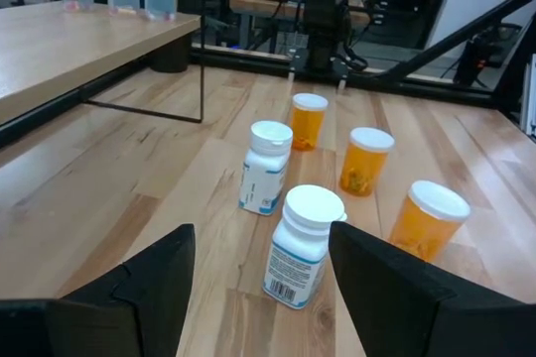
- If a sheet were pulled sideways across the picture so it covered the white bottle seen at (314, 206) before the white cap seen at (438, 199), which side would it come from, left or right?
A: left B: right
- A
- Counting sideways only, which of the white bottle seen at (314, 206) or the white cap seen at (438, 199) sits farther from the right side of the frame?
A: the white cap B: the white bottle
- B
